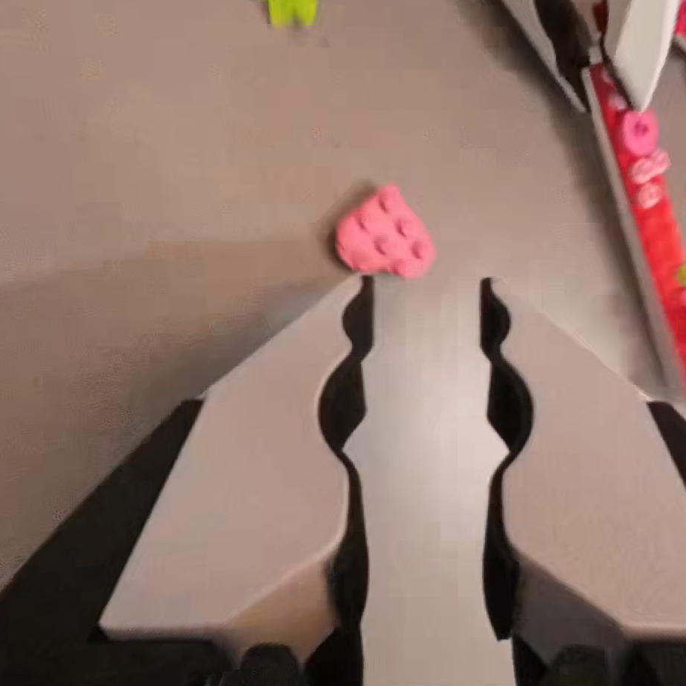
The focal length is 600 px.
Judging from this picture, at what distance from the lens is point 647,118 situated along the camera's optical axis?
17.6 cm

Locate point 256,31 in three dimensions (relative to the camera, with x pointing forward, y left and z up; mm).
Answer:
(158, 20, 80)

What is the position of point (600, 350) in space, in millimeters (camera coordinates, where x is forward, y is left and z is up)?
(201, -92, -2)

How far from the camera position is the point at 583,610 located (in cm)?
6.3

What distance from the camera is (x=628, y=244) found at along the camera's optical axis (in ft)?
0.637

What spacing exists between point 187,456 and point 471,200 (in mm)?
126

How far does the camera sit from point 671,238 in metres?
0.188

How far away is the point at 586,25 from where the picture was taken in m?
0.174

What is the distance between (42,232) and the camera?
147mm

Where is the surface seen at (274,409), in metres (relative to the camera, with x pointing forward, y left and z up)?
(0.096, 0.009, -0.010)

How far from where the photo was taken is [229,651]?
67mm

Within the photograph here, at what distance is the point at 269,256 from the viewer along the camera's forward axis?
0.163m

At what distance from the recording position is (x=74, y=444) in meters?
0.152
